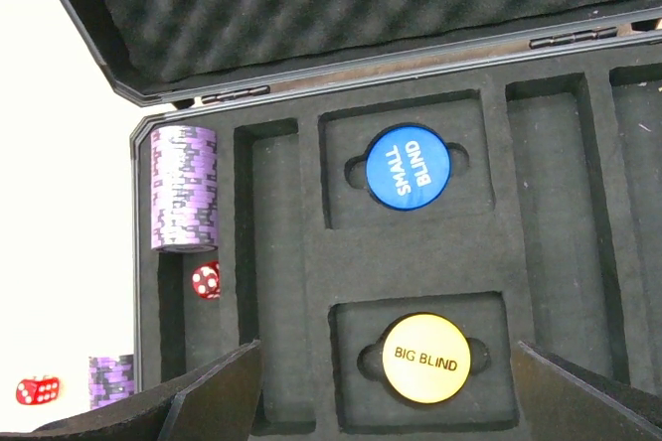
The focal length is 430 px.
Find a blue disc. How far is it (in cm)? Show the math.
Pixel: (409, 161)
Endpoints: (408, 126), (408, 210)
Size in pixels = 210 - 126 = 84 px
Real size: about 4.9 cm
Distance from the camera = focal length * real size / size in pixels = 430 * 4.9 / 84 = 25.1 cm
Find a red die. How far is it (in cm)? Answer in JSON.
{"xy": [37, 391], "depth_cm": 30.2}
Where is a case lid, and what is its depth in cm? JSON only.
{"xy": [177, 50], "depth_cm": 25.3}
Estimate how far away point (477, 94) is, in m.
0.233
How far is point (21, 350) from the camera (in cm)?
32.5
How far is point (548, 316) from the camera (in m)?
0.230
